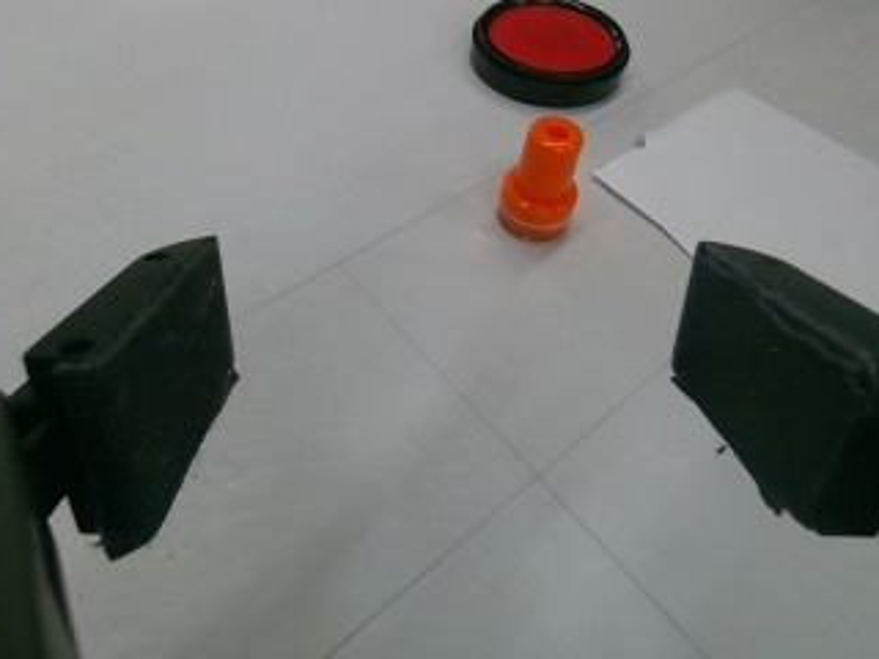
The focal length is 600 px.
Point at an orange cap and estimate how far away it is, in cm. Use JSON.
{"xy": [537, 193], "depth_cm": 19.0}
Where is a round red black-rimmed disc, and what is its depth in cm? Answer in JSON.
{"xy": [550, 48], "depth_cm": 24.9}
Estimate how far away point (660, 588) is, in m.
0.140
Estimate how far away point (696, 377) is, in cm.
9.9
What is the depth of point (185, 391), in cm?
8.7
